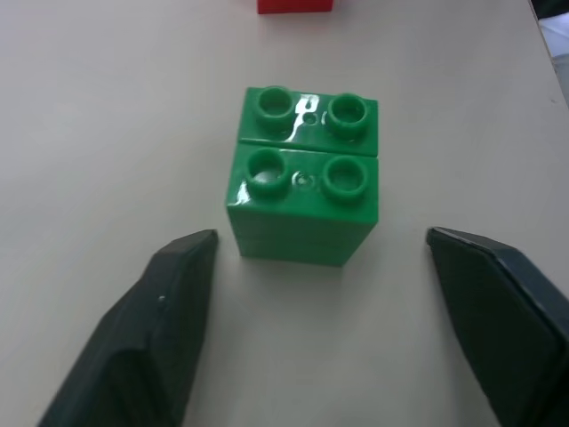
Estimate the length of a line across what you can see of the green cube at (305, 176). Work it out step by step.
Real size ~ 3.2 cm
Edges: (231, 169), (377, 183)
Size in pixels = sqrt((377 - 231)**2 + (183 - 169)**2) = 147 px
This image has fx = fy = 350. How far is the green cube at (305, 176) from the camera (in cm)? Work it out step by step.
Depth = focal length * real size / size in pixels = 350 * 3.2 / 147 = 7.6 cm
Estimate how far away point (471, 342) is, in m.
0.076
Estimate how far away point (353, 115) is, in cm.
8.6
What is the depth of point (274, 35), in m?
0.134
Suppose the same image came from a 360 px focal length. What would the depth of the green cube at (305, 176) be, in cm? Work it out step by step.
Depth = focal length * real size / size in pixels = 360 * 3.2 / 147 = 7.8 cm
